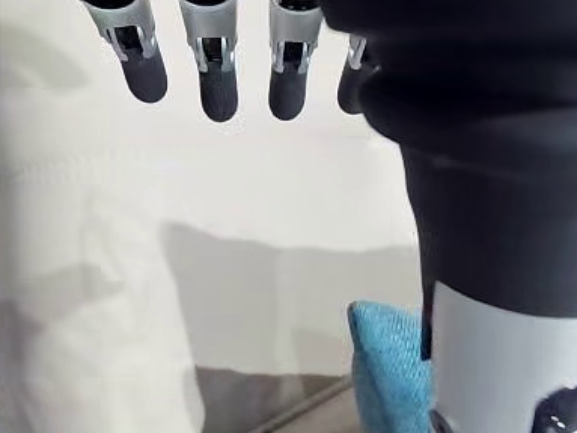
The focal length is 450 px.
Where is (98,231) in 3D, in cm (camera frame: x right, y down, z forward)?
(-12.4, 0.9, 30.5)

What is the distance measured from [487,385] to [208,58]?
0.432ft

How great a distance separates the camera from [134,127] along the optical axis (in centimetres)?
31.4

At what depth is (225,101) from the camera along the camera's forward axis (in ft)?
0.581

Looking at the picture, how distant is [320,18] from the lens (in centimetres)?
13.2

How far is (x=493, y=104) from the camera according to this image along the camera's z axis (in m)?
0.046

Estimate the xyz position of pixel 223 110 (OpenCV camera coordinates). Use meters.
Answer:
(-0.026, -0.043, 0.182)

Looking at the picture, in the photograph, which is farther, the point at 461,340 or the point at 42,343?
the point at 42,343

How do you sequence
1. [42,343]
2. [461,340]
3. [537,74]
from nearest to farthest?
[537,74], [461,340], [42,343]

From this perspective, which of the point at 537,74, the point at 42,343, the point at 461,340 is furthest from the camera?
the point at 42,343

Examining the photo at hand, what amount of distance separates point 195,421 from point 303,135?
0.213 m

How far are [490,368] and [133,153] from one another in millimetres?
292

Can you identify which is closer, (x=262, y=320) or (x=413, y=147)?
(x=413, y=147)

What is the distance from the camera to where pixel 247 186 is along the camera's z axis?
0.329 metres

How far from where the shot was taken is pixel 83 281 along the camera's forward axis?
301mm

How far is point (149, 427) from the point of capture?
12.04 inches

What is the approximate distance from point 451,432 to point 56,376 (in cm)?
28.6

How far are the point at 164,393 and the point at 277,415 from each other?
0.082 m

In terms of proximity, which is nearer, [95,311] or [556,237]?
[556,237]

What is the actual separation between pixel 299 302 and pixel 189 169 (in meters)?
0.126

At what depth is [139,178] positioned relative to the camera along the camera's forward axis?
314 mm

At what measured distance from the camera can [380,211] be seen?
0.397 metres

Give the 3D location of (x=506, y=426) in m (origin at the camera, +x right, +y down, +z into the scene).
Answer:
(0.030, 0.028, 0.064)
